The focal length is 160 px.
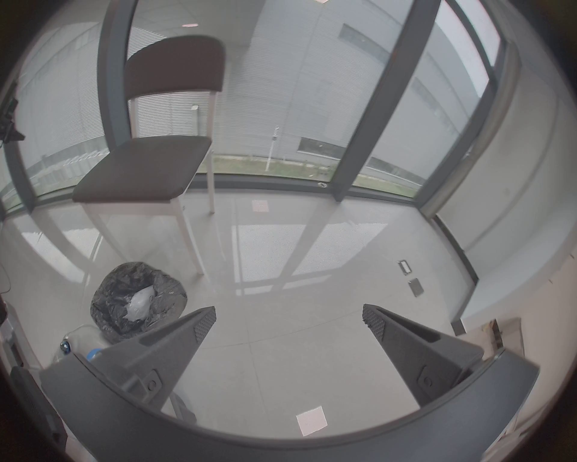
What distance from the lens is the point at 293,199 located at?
3.448 ft

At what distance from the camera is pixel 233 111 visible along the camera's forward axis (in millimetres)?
662

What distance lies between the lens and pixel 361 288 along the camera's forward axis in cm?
70.5

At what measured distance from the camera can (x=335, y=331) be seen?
0.548 meters

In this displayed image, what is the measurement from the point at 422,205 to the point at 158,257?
236.3cm

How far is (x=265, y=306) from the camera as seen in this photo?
56.8 cm

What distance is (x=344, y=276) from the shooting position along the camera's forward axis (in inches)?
28.93

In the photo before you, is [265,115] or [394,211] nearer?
[265,115]

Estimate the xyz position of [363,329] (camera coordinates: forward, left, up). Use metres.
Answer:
(0.571, -0.338, -0.429)

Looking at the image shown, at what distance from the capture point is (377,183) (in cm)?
125.7

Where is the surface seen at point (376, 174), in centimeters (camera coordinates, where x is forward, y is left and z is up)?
(116.2, -76.0, 48.6)

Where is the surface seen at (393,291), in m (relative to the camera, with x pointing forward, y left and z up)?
(0.724, -0.592, -0.333)

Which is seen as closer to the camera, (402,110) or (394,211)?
(402,110)

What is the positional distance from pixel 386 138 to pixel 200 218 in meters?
1.341

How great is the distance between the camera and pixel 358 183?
1.215 metres

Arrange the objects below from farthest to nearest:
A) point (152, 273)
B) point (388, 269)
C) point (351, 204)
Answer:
point (351, 204) > point (388, 269) > point (152, 273)

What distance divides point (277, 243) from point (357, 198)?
0.902 m

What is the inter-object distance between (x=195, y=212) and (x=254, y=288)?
539 mm

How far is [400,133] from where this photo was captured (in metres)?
0.879

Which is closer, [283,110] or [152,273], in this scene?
[152,273]

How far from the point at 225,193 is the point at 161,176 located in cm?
67.3

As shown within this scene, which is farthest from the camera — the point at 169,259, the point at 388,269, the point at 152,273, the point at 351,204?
the point at 351,204

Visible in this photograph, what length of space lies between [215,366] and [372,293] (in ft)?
2.471
